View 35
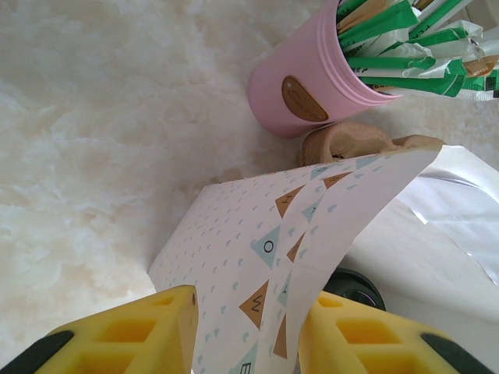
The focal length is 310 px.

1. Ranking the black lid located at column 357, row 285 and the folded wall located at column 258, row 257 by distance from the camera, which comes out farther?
The black lid
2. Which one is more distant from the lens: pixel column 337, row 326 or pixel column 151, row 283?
Pixel column 151, row 283
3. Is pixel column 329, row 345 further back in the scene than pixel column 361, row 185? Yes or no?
No
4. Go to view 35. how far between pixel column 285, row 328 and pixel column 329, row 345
0.024m
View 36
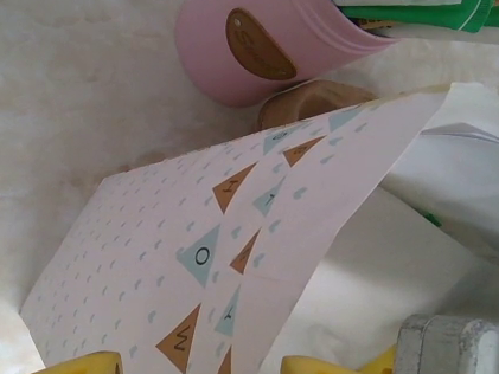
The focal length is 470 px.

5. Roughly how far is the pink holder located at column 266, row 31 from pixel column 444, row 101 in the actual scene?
0.202m
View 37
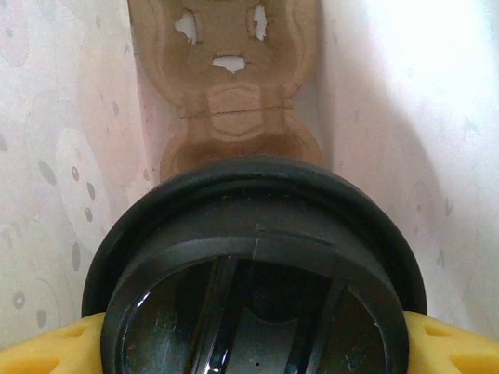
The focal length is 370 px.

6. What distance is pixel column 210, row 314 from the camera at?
0.075m
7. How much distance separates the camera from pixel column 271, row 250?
0.068m
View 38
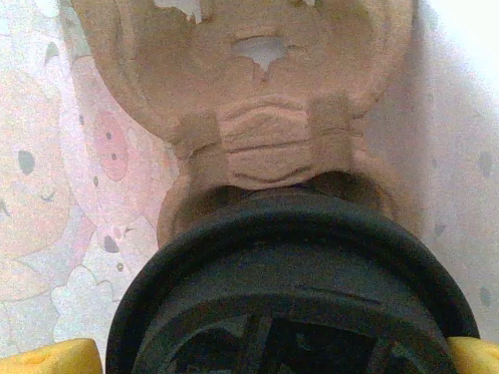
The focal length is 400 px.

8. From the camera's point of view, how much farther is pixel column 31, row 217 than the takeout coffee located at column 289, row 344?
0.110m
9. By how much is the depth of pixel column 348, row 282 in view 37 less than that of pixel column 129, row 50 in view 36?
0.277m
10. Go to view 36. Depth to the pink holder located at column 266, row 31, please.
0.288m
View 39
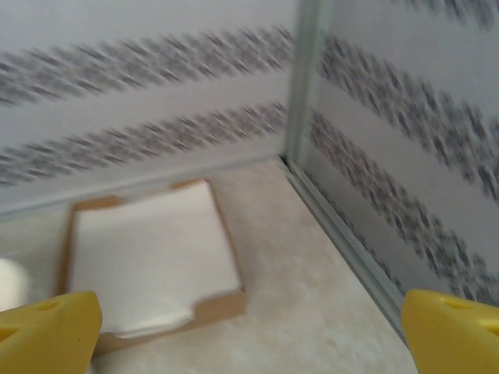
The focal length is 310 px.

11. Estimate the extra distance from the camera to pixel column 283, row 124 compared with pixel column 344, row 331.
0.254m
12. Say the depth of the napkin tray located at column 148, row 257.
0.394m
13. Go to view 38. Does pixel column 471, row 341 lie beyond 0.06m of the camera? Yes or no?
Yes
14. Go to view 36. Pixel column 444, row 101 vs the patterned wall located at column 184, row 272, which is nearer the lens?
Pixel column 444, row 101
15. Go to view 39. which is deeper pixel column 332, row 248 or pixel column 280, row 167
Pixel column 280, row 167
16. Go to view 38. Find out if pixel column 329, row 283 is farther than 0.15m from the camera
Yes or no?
No
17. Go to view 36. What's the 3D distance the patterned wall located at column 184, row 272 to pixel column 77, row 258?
0.130m
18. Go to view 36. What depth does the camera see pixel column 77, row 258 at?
0.249m
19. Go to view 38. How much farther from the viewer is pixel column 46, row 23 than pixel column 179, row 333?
0.084m
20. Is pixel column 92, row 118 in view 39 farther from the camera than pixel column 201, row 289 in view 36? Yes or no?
Yes
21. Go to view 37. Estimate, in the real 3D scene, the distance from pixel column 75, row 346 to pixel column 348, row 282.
0.057m
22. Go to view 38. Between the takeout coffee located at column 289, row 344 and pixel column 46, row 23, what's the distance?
0.153m
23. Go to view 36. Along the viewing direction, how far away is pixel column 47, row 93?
0.311m
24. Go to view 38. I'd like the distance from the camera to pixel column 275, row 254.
0.083m
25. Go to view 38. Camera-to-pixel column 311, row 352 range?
0.074m
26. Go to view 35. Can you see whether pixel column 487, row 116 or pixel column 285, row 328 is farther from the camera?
Pixel column 487, row 116
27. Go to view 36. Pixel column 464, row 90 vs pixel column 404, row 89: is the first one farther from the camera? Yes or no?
No
